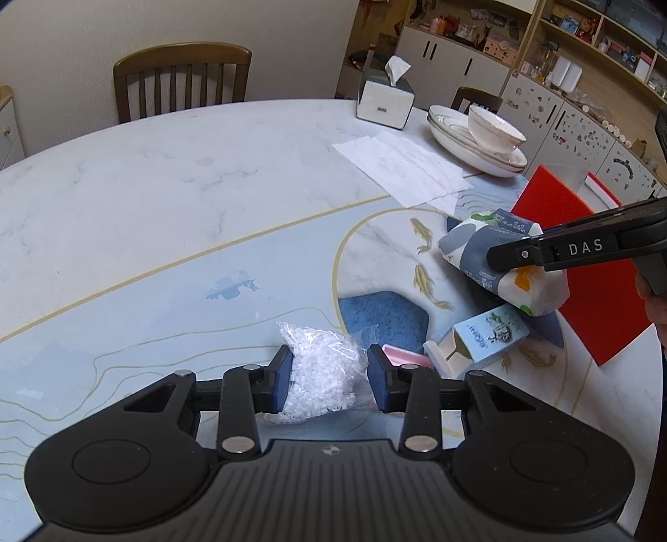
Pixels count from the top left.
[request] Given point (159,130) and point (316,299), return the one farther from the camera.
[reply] The more distant is point (159,130).
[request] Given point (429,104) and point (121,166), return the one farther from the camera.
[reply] The more distant is point (429,104).
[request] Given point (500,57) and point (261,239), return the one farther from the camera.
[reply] The more distant is point (500,57).
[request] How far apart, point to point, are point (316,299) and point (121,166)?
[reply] 266 millimeters or so.
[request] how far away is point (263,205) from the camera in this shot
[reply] It's about 274 millimeters away.
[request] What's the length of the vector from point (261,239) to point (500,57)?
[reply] About 2368 millimeters apart.
